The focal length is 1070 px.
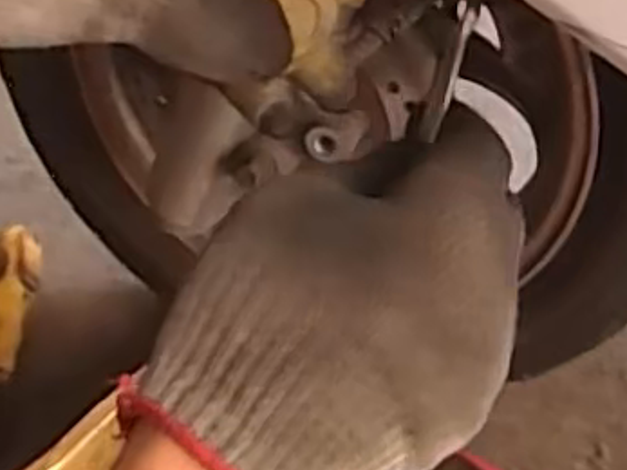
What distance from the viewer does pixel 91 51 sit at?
0.581m

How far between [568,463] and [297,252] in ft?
1.233

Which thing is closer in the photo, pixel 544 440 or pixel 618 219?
pixel 618 219

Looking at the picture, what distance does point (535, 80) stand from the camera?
19.50 inches

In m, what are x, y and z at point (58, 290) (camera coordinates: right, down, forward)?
(-0.161, 0.034, 0.703)

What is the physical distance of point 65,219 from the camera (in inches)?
29.54

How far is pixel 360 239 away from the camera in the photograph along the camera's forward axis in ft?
0.903

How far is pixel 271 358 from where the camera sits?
0.876 ft

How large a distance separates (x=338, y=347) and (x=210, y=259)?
4.2 cm

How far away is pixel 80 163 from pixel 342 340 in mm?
389

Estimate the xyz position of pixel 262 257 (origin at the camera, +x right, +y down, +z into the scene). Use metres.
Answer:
(-0.013, 0.006, 0.277)

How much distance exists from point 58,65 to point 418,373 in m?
0.395

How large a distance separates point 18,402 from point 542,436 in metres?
0.309

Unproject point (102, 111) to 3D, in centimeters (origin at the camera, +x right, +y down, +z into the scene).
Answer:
(-11.4, -6.7, 58.9)

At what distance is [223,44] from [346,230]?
0.206 ft

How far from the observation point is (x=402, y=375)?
0.277 m

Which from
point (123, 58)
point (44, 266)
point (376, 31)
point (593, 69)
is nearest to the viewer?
point (376, 31)

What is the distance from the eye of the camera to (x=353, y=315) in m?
0.268

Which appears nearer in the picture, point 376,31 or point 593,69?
point 376,31

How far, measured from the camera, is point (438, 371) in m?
0.283

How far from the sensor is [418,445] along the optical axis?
11.55 inches

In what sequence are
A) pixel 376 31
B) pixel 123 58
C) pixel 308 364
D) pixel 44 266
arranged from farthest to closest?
pixel 44 266 > pixel 123 58 > pixel 376 31 > pixel 308 364

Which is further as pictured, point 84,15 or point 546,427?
point 546,427
